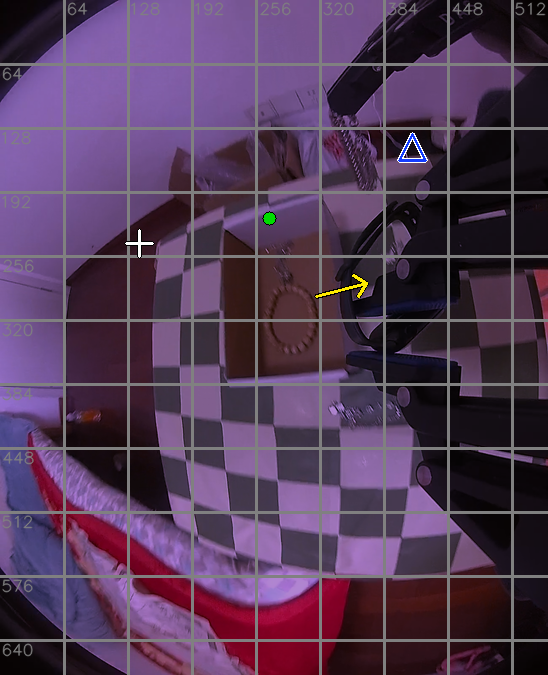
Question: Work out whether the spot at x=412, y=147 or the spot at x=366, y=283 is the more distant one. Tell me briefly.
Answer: The spot at x=412, y=147 is the farther one.

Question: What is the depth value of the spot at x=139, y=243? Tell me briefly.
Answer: The depth is 1229 mm.

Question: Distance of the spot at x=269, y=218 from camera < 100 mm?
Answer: no

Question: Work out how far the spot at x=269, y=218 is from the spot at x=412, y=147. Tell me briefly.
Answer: Approximately 820 mm.

